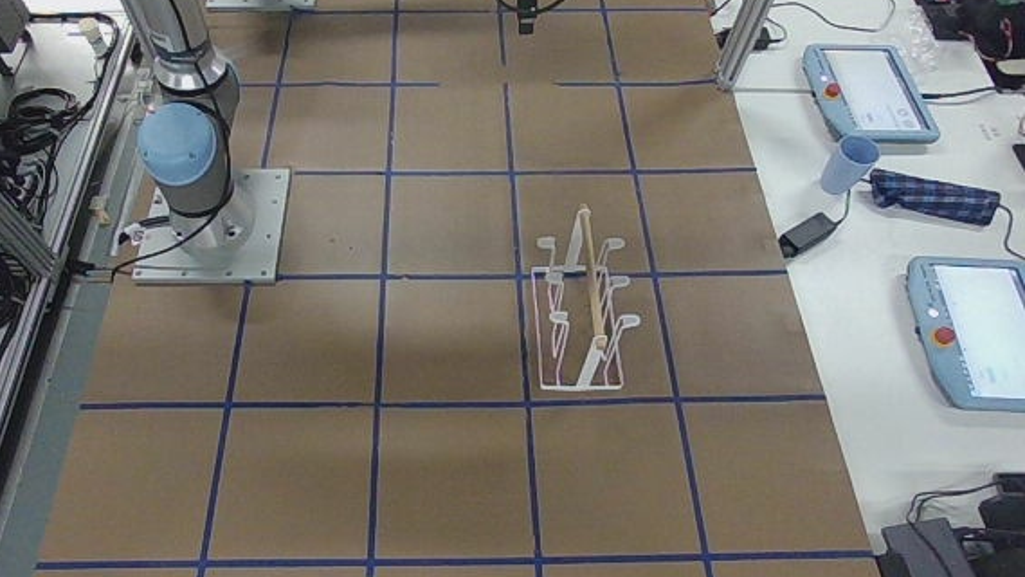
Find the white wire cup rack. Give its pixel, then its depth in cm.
(580, 332), 112.0 cm
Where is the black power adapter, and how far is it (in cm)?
(793, 242), 127.5 cm
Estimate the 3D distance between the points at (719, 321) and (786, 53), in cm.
84.1
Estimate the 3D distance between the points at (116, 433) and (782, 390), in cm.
106.3
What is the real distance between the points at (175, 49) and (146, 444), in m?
0.610
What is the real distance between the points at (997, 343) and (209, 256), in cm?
140.1
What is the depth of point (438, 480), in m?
1.001
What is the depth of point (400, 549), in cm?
95.3
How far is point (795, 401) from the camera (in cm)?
105.7
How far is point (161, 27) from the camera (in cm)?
98.7
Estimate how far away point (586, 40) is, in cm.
148.8
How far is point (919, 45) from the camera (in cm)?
156.9
